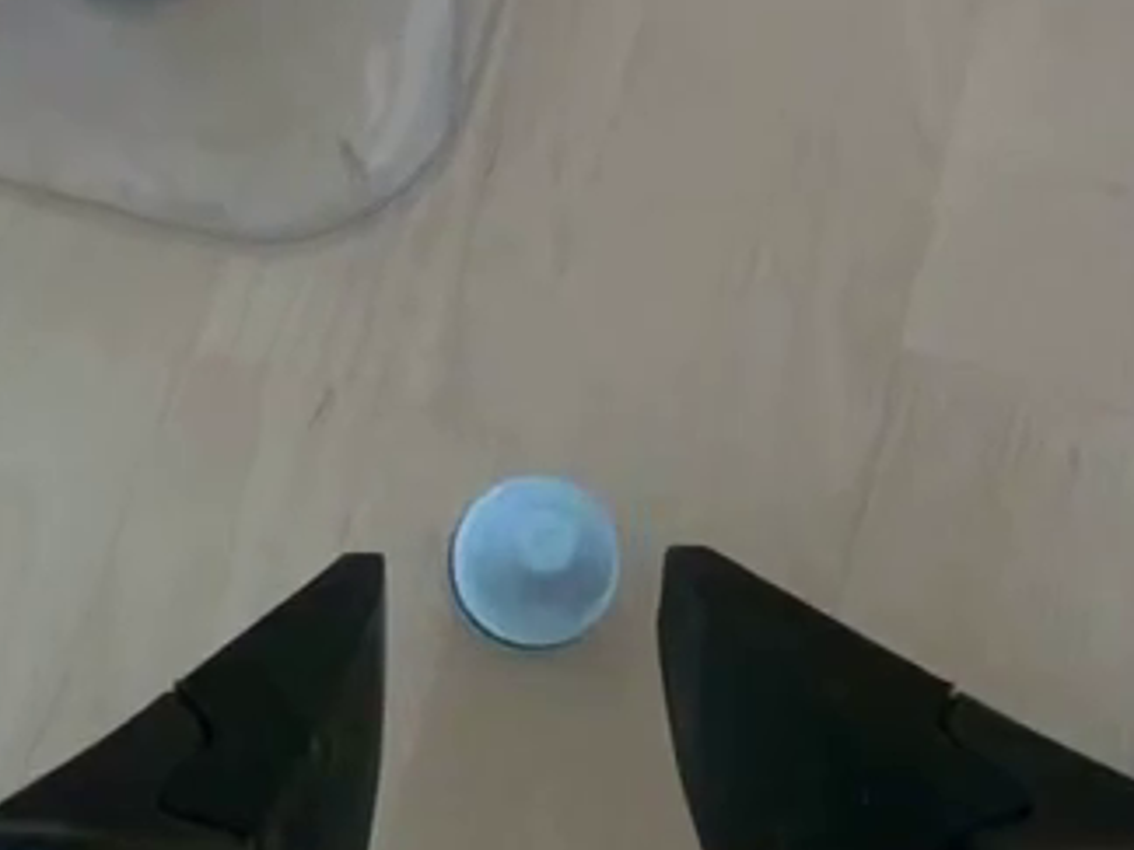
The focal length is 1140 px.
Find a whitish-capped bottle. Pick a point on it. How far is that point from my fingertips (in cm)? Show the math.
Where the fingertips would meet: pixel (535, 610), depth ≈ 11.0 cm
Whitish-capped bottle: pixel (533, 557), depth ≈ 14.1 cm
Ahead = object depth - fingertip depth = 14.1 - 11.0 = 3.1 cm
Right of the fingertips ≈ 0.3 cm
Down from the fingertips ≈ -0.1 cm
Total distance = sqrt(ahead^2 + right^2 + down^2) = sqrt(3.1^2 + 0.3^2 + (-0.1)^2) = 3.1 cm
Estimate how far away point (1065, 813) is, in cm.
6.0
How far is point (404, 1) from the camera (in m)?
0.17
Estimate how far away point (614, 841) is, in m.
0.14
